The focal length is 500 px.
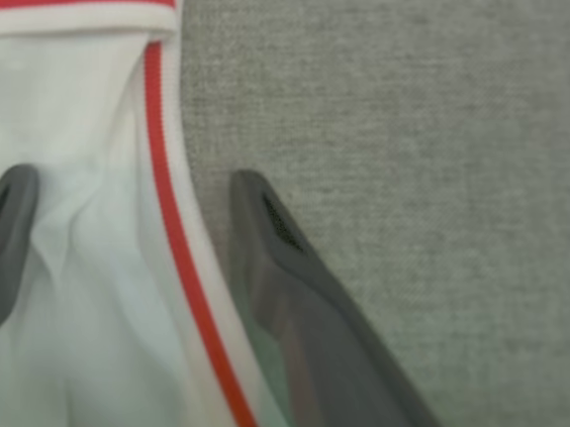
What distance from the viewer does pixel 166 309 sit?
0.094 metres

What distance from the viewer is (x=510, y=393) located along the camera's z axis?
4.60 inches

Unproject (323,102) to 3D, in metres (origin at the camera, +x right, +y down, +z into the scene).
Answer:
(0.008, -0.023, 0.107)

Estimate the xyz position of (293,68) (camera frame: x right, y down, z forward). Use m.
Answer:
(0.002, -0.030, 0.105)

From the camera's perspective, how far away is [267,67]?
0.104 meters

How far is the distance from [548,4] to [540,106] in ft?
0.076

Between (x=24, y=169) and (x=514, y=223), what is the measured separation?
0.325 ft

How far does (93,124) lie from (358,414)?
0.064 metres

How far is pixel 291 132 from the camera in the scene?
10.5 centimetres

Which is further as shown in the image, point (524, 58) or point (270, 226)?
point (524, 58)

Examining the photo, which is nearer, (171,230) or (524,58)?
(171,230)

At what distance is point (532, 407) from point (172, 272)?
7.7cm

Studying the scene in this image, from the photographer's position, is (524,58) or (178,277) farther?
(524,58)

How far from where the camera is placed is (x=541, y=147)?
0.119 m

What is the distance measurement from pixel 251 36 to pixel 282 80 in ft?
0.037

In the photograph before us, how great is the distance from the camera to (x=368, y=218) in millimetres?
109

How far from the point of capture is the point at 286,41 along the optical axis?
0.105 m

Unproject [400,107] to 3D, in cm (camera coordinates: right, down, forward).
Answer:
(2.3, -2.2, 11.1)

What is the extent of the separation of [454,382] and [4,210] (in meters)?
0.093

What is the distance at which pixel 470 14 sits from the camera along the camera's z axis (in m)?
0.115

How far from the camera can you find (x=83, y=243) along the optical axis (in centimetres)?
9.0
